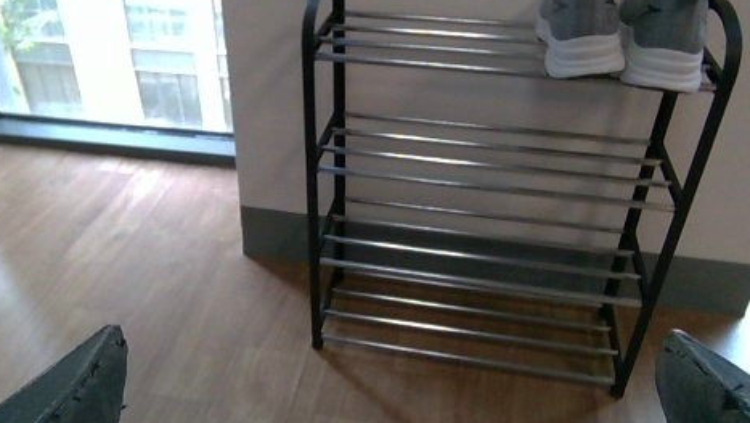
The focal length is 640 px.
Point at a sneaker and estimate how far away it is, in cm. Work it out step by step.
Position in the image: (580, 23)
Edges: (539, 16), (616, 7)
Size in pixels = √((616 − 539)² + (16 − 7)²) = 78 px
Actual size ≈ 7.6 cm
Distance = focal length × actual size ÷ size in pixels = 640 × 7.6 ÷ 78 = 62.4 cm
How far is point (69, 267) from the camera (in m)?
1.170
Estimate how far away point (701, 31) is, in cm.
61.4
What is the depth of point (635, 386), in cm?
93.1
